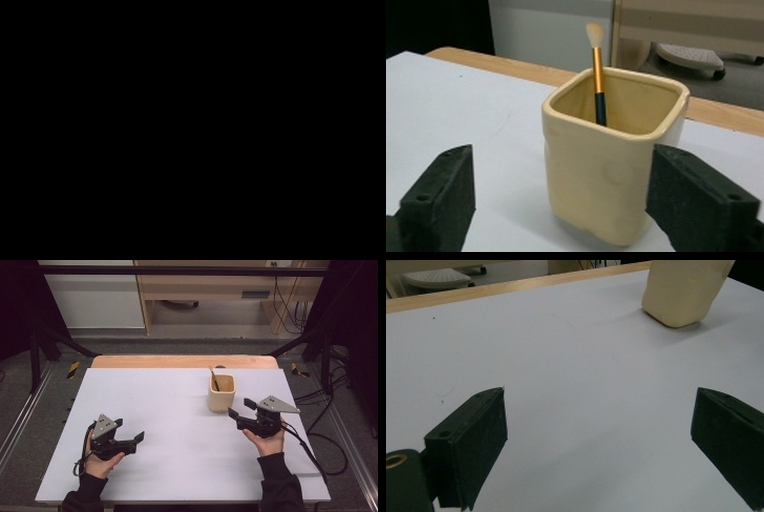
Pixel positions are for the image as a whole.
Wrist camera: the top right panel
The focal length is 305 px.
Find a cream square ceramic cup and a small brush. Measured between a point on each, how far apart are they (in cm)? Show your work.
Cream square ceramic cup: at (612, 179), depth ≈ 18.6 cm
Small brush: at (596, 70), depth ≈ 23.6 cm
Offset across the image ≈ 7.9 cm
Depth offset = 23.6 - 18.6 = 5.0 cm
Total distance = √(offset across the image² + depth offset²) = √(7.9² + 5.0²) = 9.3 cm
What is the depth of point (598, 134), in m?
0.18
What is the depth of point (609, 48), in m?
1.45
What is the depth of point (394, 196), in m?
0.30
